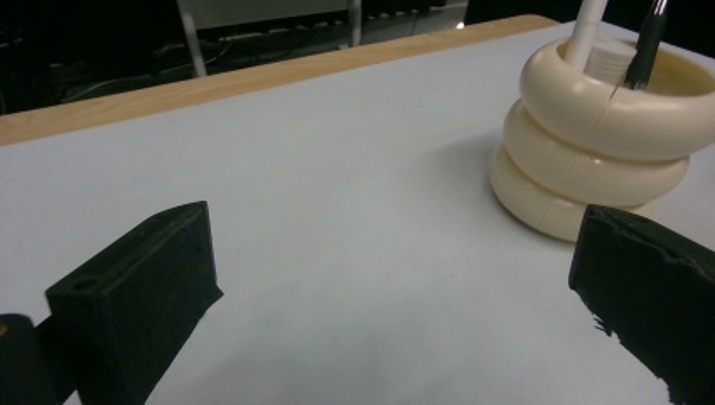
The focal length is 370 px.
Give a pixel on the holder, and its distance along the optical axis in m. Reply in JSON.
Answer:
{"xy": [601, 142], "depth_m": 0.182}

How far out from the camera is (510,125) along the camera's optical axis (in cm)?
22.9

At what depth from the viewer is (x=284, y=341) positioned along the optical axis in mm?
181

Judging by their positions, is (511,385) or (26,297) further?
(26,297)

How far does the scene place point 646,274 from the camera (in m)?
0.07

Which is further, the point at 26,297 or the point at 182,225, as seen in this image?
the point at 26,297

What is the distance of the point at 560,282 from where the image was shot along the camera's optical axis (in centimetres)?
21.3

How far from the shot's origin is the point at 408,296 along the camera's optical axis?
202 mm

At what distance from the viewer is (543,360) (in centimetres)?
17.9

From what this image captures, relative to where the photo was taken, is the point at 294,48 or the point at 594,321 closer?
the point at 594,321

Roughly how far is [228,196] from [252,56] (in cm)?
187.0

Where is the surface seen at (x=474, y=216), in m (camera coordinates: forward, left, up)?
(0.249, -0.080, -0.009)

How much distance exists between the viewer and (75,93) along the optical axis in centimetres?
148.6

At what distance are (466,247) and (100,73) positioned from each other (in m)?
1.81

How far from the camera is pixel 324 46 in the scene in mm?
2030

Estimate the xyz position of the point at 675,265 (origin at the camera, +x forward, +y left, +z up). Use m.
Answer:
(0.064, -0.056, -0.011)

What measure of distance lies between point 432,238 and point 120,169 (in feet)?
0.76

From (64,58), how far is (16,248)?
170.0 centimetres
